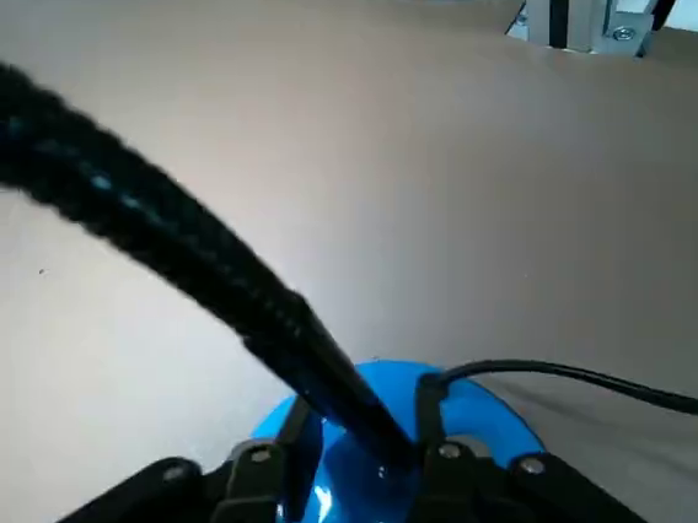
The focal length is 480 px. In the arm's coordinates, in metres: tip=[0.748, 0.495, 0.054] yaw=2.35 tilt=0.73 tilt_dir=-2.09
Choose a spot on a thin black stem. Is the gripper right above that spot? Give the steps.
Thin black stem: pixel (171, 248)
Where the gripper would land: (385, 423)
Offset right in the image ≈ 0.011 m (measured in the arm's xy plane; from this camera angle, the point appears left of the landing spot)
Offset up in the image ≈ -0.011 m (measured in the arm's xy plane; from this camera angle, the point appears above the landing spot)
Image right, in the arm's axes = (cos(yaw), sin(yaw)) = (cos(2.35), sin(2.35)) = (-0.703, 0.711)
Image up, in the arm's axes = (-sin(yaw), cos(yaw)) = (-0.711, -0.703)
Move = offset right * image right + offset up * image up = 0.011 * (-0.703, 0.711) + (-0.011) * (-0.711, -0.703) = (0.000, 0.016) m
New position = tip + move = (0.748, 0.495) + (0.000, 0.016) = (0.748, 0.511) m
Length of the move = sqrt(0.000^2 + 0.016^2) = 0.016 m
Lined up (within 0.02 m)? 0.016 < 0.02, so yes
